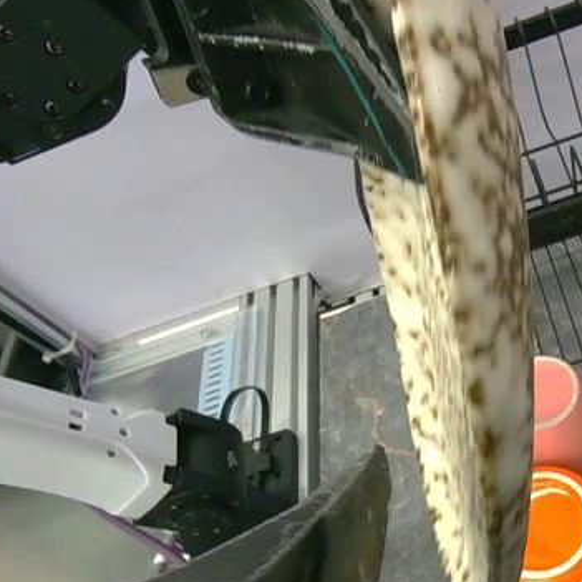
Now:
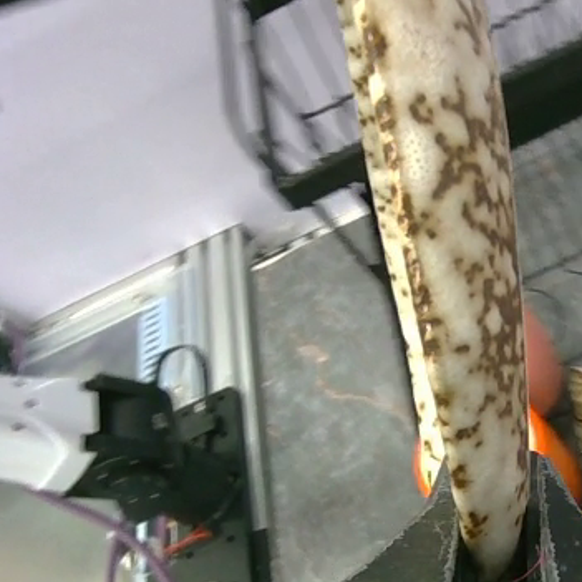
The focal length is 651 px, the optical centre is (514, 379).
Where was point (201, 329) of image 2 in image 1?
[263, 370]
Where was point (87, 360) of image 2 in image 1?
[146, 387]
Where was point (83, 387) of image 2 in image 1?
[166, 420]
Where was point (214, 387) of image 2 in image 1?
[272, 427]
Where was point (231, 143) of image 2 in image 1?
[316, 200]
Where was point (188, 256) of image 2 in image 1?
[256, 298]
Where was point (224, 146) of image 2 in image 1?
[309, 202]
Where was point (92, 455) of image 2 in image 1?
[169, 486]
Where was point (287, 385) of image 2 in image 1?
[343, 434]
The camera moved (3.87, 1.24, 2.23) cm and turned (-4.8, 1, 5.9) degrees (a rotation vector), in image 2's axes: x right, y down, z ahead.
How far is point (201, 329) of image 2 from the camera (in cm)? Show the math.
In image 1: (263, 370)
Lens distortion: small
Corrected for the turn = (263, 370) rotated by (4.8, -1, -5.9) degrees = (247, 342)
Disparity in x = 247 - 201 = 46 px
Pixels from centre = 247 - 514 = -267 px
Depth = (focal length · move right - pixels from centre · move ahead) / disparity = (651 · 3.87 - (-267) · 2.23) / 46 = (2519.37 - (-595.41)) / 46 = 3114.78 / 46 = 67.7 cm
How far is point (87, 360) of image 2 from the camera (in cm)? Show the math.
In image 1: (146, 387)
Lens distortion: too large to triangulate
Estimated depth ≈ 69.9 cm
